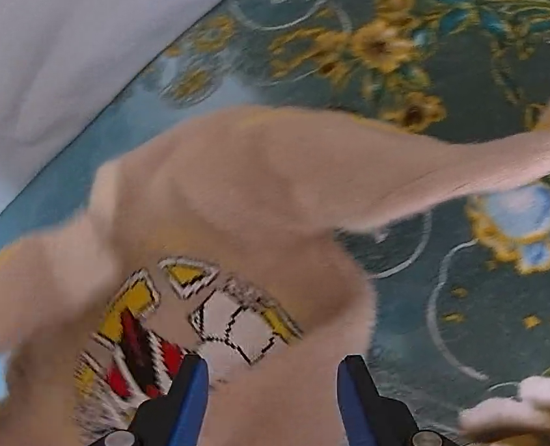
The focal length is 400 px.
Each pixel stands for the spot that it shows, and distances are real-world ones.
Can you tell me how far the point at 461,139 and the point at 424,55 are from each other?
0.068 meters

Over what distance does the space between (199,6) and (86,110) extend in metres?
0.164

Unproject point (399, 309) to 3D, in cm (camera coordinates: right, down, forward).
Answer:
(9.0, 6.1, 27.6)

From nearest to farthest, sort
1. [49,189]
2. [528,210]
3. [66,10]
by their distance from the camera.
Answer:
[528,210] → [66,10] → [49,189]

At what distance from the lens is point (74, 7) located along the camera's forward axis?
13.03 inches

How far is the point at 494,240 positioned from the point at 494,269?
0.066ft

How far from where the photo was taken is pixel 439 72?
10.30 inches

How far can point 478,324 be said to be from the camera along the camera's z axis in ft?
0.825

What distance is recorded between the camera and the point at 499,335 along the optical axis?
0.244 metres

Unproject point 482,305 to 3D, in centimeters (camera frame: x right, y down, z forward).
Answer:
(14.5, 5.5, 25.1)

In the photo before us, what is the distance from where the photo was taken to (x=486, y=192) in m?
0.250

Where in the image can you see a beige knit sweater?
(261,167)

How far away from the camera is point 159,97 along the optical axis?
35.7cm

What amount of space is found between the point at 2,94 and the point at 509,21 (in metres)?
0.502

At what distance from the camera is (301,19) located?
299mm

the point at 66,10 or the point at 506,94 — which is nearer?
the point at 506,94

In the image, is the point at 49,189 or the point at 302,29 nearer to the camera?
the point at 302,29

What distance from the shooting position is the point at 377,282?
282 millimetres
